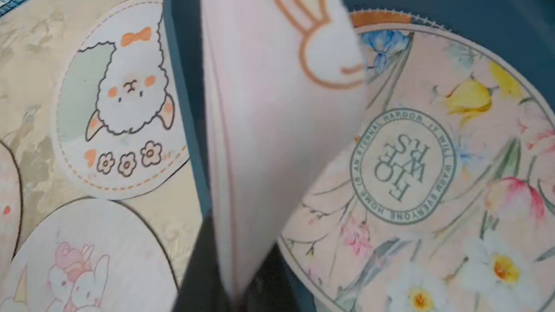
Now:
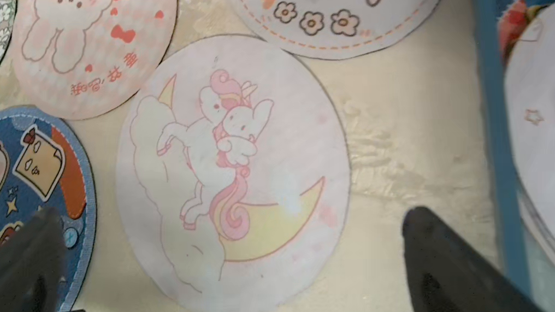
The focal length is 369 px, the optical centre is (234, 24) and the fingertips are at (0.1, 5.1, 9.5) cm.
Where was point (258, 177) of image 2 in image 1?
out of view
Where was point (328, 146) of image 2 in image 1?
[158, 279]
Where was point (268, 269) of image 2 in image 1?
out of view
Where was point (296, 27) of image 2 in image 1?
[116, 173]
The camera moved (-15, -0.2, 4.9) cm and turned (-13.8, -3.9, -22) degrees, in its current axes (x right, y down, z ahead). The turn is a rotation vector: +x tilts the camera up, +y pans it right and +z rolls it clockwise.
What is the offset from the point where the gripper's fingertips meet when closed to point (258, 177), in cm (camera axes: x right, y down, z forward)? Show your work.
Same point in image 1: out of view, so can't triangulate
Depth ≈ 26.5 cm
Right of the camera ≈ 1.8 cm
Down from the camera ≈ 10.3 cm
From the fingertips = (right, down, depth) − fingertips = (1.8, 10.3, 26.5) − (0.1, 5.1, 9.5) = (1.7, 5.2, 17.0) cm
Would the fingertips close on that exact spot? no
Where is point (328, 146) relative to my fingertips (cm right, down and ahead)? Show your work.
Same point in image 1: (158, 279)
Lens distortion: small
Corrected for the turn = (158, 279) rotated by (13.8, 3.9, 22) degrees = (127, 128)
Parallax in x = 127 − 328 = -201 px
Pixels from centre = 127 − 234 = -107 px
Depth = (focal length × move right − pixels from centre × move ahead) / parallax = (369 × (-15) − (-107) × 4.9) / (-201) = (-5535 − (-524.3)) / (-201) = -5010.7 / (-201) = 24.9 cm
Right of the camera ≈ 6.4 cm
Down from the camera ≈ 7.7 cm
From the fingertips = (right, down, depth) − fingertips = (6.4, 7.7, 24.9) − (0.1, 5.1, 9.5) = (6.3, 2.6, 15.4) cm
Would the fingertips close on that exact spot? no
